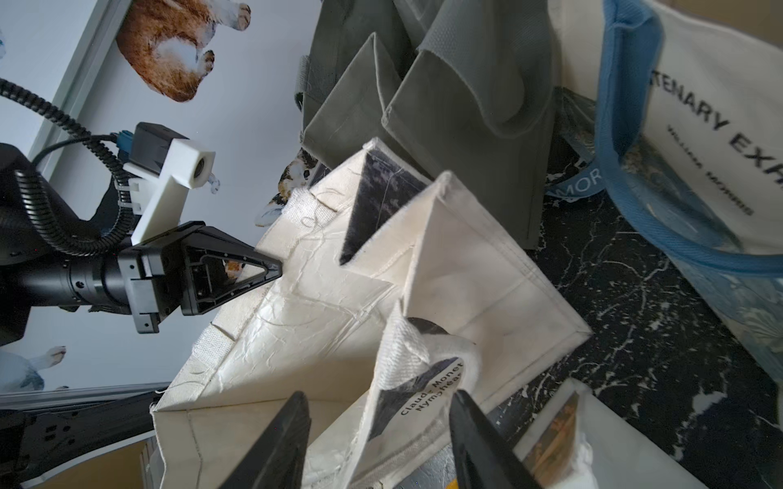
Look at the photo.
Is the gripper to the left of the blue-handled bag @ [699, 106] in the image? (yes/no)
Yes
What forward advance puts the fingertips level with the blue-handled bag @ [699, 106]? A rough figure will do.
Roughly 14 cm.
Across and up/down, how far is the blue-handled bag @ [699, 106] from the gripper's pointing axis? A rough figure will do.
20 cm right; 9 cm up.
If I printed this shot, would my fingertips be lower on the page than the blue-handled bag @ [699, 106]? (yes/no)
Yes.
